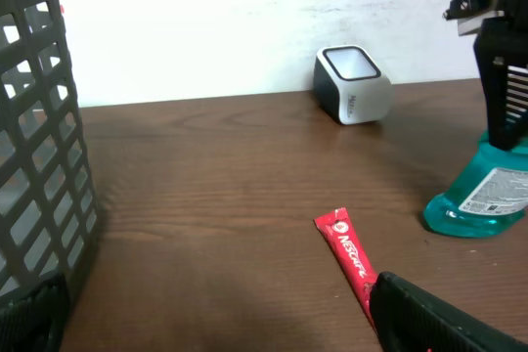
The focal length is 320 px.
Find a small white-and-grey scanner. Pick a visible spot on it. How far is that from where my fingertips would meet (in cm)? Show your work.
Where the fingertips would meet: at (214, 288), depth ≈ 9.5 cm
Small white-and-grey scanner: at (352, 83), depth ≈ 45.3 cm
Ahead = object depth - fingertip depth = 45.3 - 9.5 = 35.8 cm
Right of the fingertips ≈ 19.5 cm
Down from the fingertips ≈ -16.7 cm
Straight-line distance = √(ahead² + right² + down²) = √(35.8² + 19.5² + (-16.7)²) = 44.1 cm
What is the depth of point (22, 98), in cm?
16.8
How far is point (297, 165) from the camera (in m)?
0.416
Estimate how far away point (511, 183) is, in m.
0.249
